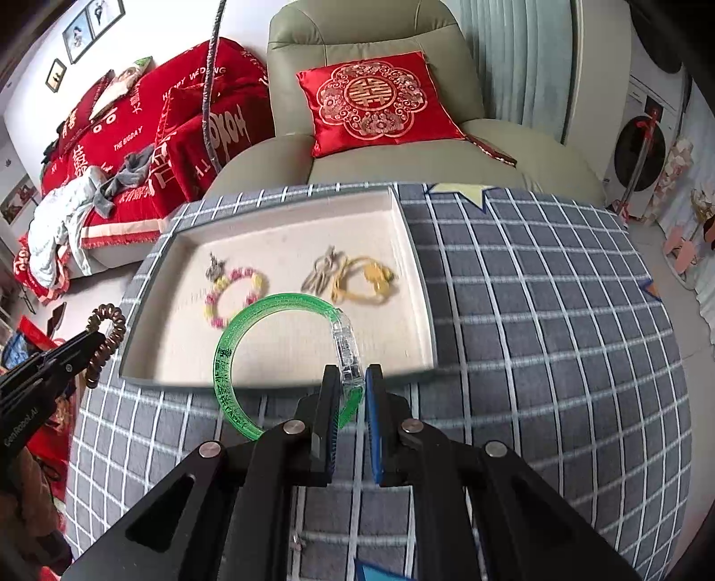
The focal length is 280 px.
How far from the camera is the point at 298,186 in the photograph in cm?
37.1

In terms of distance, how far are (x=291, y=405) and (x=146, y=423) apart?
16.3 cm

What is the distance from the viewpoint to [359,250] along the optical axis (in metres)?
0.277

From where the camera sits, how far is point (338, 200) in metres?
0.295

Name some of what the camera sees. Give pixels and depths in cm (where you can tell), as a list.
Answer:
- green translucent bangle [250,322]
- grey checked cloth [536,313]: 21.2 cm

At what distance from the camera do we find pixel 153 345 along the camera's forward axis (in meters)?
0.246

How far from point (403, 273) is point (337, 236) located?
89 mm

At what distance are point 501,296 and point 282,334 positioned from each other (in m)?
0.202

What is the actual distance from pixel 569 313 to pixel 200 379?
355mm

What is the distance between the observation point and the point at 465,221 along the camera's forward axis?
289 mm

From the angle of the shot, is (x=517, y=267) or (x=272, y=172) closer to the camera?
(x=517, y=267)

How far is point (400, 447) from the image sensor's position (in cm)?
7.0

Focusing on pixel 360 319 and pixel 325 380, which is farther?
pixel 360 319

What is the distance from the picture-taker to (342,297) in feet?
0.808

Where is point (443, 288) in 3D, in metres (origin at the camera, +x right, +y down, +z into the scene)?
(0.085, -0.015, 0.241)

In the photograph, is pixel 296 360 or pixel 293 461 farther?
pixel 296 360

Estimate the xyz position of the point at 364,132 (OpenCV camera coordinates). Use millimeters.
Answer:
(39, -451, 614)

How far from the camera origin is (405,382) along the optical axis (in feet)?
0.612
